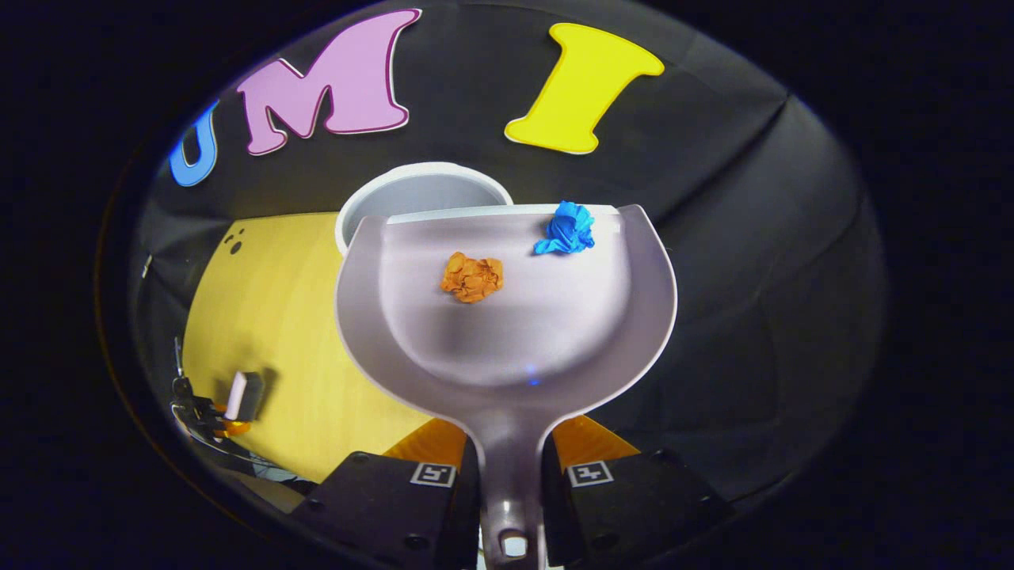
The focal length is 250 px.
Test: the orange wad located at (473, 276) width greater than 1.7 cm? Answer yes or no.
Yes

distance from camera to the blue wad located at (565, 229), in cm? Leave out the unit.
16.6

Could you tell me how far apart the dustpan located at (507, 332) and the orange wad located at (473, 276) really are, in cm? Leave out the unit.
4.6

